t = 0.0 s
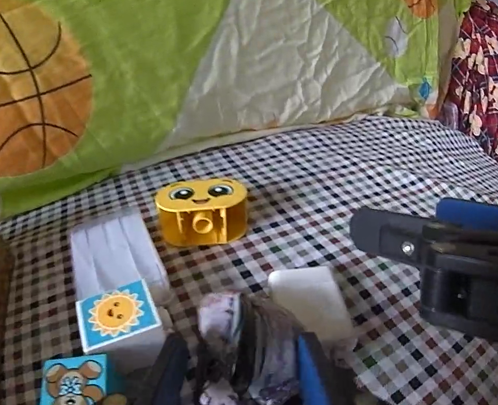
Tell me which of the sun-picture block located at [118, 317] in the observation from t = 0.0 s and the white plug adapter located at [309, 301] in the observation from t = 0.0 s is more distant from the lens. the white plug adapter
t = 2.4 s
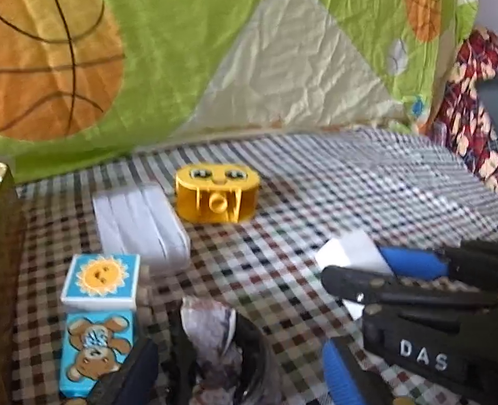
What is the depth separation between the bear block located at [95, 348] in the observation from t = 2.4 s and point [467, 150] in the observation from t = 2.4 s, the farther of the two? Looks like 476 millimeters.
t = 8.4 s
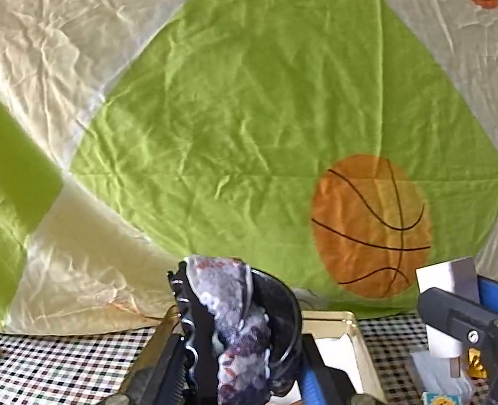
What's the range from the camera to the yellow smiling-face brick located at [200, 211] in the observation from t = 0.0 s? That's 204 millimeters.
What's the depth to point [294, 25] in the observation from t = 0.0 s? 296 millimeters.
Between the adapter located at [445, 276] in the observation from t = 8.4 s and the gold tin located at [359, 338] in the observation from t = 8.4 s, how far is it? Straight line: 164 millimeters.
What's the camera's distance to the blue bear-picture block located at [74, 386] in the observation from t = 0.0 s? Its depth is about 94 millimeters.
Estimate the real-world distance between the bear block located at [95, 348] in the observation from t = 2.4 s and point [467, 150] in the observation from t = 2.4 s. 751 millimeters or so.
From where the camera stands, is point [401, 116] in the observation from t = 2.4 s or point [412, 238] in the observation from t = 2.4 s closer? That's point [412, 238] in the observation from t = 2.4 s.
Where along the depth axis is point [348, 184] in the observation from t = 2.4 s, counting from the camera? Estimated at 314 millimeters.
